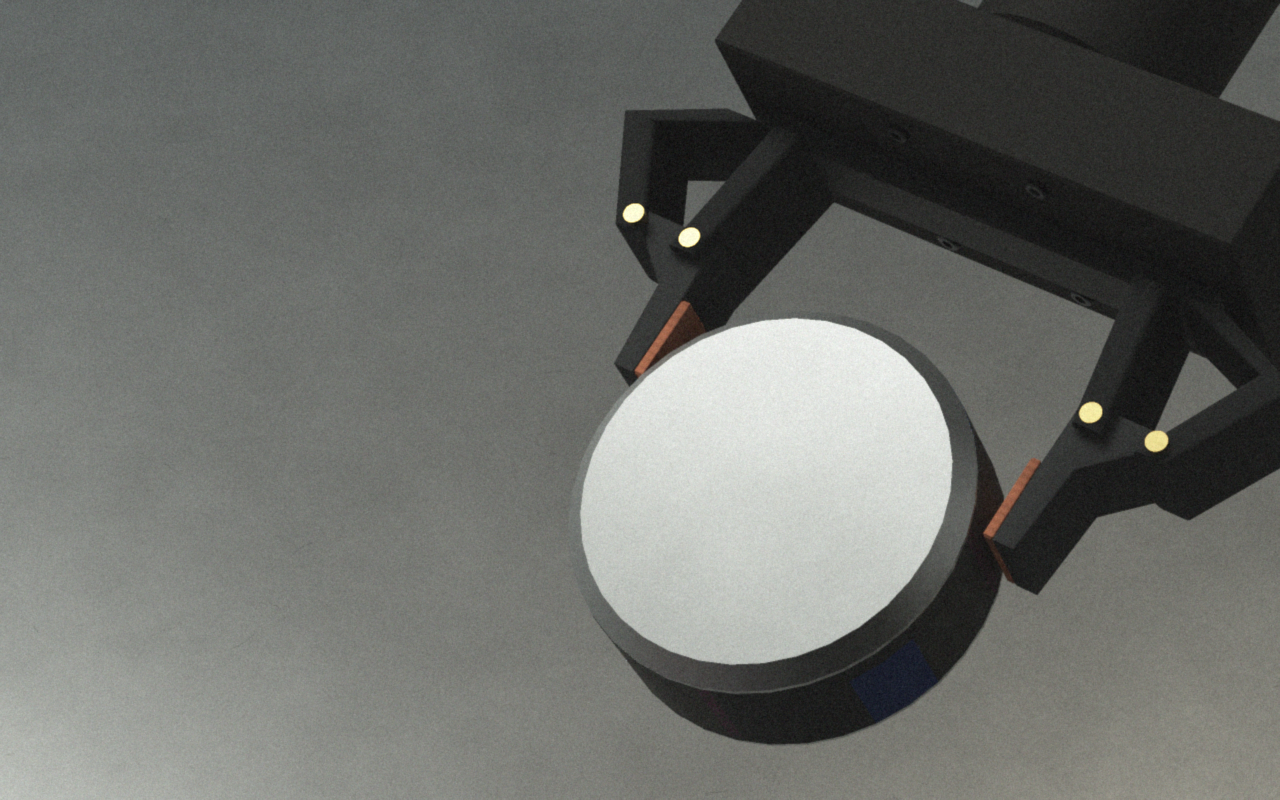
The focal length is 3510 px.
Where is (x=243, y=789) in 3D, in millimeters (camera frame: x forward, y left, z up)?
(1038, 117, -115)

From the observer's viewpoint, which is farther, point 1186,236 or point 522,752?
point 522,752

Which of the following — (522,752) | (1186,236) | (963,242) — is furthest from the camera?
(522,752)

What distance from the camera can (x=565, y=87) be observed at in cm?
128.1

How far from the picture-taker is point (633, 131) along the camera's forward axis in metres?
0.756

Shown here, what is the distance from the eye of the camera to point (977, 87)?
713 mm

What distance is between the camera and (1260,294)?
2.285ft

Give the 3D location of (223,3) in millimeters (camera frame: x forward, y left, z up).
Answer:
(1303, 155, 147)

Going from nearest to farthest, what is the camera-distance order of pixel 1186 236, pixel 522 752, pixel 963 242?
1. pixel 1186 236
2. pixel 963 242
3. pixel 522 752

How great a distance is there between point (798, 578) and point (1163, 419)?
0.512 metres

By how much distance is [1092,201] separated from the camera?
69.6 centimetres

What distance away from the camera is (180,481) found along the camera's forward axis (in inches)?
44.36

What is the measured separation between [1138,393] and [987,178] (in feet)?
0.185

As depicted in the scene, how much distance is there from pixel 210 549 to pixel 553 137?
0.233 m

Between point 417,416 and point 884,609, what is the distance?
495 mm

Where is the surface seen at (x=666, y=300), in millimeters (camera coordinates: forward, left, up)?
(735, -6, 21)

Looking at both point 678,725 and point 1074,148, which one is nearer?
point 1074,148

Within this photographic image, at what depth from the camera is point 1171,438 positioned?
679mm

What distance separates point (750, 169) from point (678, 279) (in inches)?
1.11

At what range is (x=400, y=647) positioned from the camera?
1.082m

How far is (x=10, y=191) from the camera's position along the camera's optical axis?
4.007 feet

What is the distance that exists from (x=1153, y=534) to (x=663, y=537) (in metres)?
0.466

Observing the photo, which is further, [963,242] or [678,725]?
[678,725]
